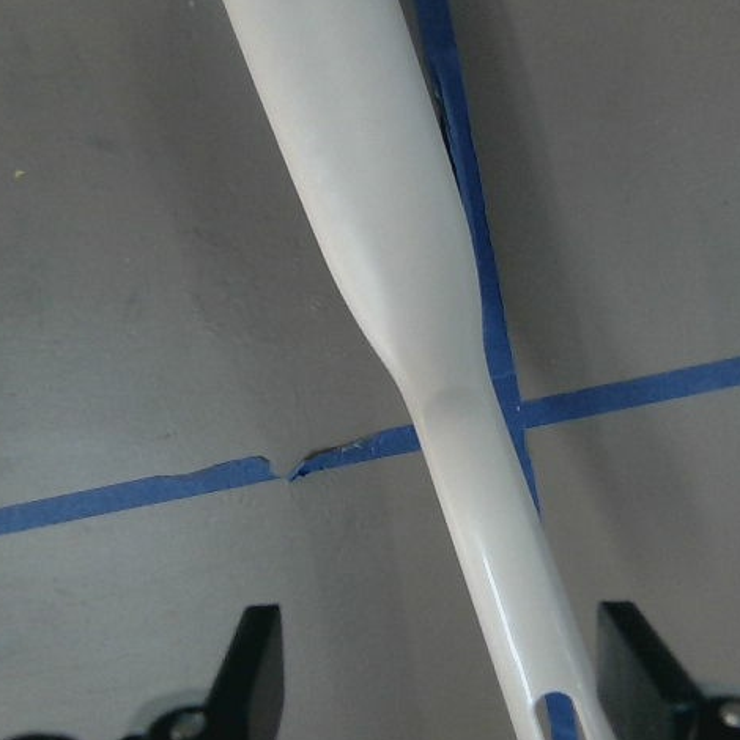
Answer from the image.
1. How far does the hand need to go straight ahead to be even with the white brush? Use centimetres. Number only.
2.2
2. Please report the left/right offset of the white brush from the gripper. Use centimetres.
2.5 to the left
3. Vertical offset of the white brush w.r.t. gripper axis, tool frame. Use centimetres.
12.9 up
